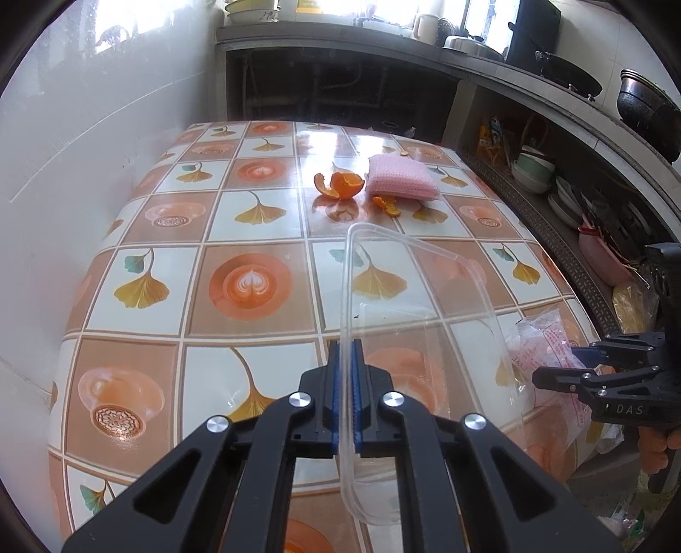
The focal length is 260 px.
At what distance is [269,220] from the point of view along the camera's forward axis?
25.1 cm

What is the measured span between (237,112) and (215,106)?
0.312 meters

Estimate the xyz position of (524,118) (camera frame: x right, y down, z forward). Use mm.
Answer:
(840, -771, 781)

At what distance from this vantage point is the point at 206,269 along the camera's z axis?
7.84 inches

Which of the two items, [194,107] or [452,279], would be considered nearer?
[452,279]

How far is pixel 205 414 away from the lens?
0.422ft

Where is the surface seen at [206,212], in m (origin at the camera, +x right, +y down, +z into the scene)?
(-0.144, -0.080, 0.247)

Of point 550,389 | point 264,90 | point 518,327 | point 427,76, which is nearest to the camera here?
point 550,389

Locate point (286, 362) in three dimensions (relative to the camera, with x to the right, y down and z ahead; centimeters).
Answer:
(-3.5, 4.9, 16.3)

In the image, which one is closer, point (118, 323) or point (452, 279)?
point (118, 323)

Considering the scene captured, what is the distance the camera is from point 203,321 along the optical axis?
16.9 cm

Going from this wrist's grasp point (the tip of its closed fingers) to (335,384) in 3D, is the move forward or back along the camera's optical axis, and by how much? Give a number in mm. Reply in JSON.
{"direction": "back", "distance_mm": 37}

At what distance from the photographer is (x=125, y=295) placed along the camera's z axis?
16.1 centimetres

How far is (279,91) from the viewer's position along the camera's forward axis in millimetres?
1129

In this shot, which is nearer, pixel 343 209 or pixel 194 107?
pixel 343 209

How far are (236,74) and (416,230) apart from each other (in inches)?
50.47

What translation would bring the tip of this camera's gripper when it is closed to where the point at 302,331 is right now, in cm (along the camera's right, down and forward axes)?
(-2.6, -0.4, 4.9)

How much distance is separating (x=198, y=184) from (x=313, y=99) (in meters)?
1.194

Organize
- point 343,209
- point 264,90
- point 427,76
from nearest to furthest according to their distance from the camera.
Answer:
1. point 343,209
2. point 427,76
3. point 264,90

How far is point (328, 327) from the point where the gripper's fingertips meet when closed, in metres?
0.055

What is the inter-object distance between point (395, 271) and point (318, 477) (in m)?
0.173

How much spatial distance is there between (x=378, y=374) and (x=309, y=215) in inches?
8.02

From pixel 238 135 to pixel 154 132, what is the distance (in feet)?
0.588

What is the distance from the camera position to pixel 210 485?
4.4cm

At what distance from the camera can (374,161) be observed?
315 millimetres

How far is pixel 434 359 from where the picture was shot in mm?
176

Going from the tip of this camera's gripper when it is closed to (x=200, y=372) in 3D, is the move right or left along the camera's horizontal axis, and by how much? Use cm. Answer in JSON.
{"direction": "left", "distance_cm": 9.0}
